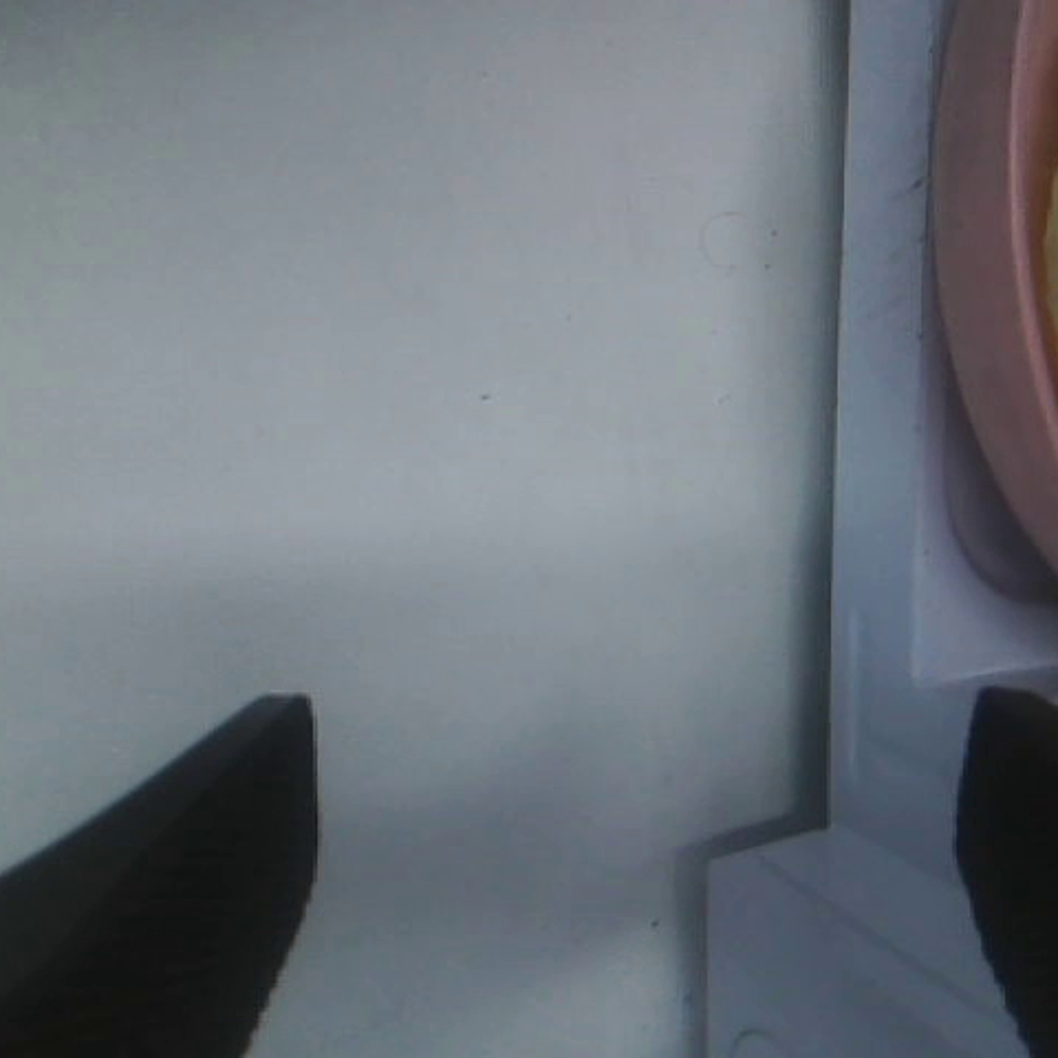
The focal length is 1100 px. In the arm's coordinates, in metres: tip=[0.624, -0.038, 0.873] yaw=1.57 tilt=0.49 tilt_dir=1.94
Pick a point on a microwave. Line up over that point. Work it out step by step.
Microwave: pixel (845, 937)
Where the gripper would land: (364, 532)
Offset right in the image ≈ 0.072 m
Offset up in the image ≈ -0.071 m
Image right, in the arm's axes = (cos(yaw), sin(yaw)) = (cos(1.57), sin(1.57)) = (0.001, 1.000)
Image up, in the arm's axes = (-sin(yaw), cos(yaw)) = (-1.000, 0.001)
Move = offset right × image right + offset up × image up = 0.072 × (0.001, 1.000) + (-0.071) × (-1.000, 0.001) = (0.071, 0.072) m
Goal = tip + move = (0.624, -0.038) + (0.071, 0.072) = (0.695, 0.034) m
Distance to move = √(0.071² + 0.072²) = 0.101 m
Lined up before moving (within 0.02 m)? 0.101 ≥ 0.02, so no
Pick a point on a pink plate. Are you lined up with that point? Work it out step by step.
Pink plate: pixel (1017, 49)
Where the gripper would land: (364, 532)
Offset right in the image ≈ 0.103 m
Offset up in the image ≈ 0.093 m
Image right, in the arm's axes = (cos(yaw), sin(yaw)) = (cos(1.57), sin(1.57)) = (0.001, 1.000)
Image up, in the arm's axes = (-sin(yaw), cos(yaw)) = (-1.000, 0.001)
Move = offset right × image right + offset up × image up = 0.103 × (0.001, 1.000) + 0.093 × (-1.000, 0.001) = (-0.093, 0.103) m
Goal = tip + move = (0.624, -0.038) + (-0.093, 0.103) = (0.531, 0.065) m
Distance to move = √((-0.093)² + 0.103²) = 0.139 m
Lined up (within 0.02 m)? 0.139 ≥ 0.02, so no
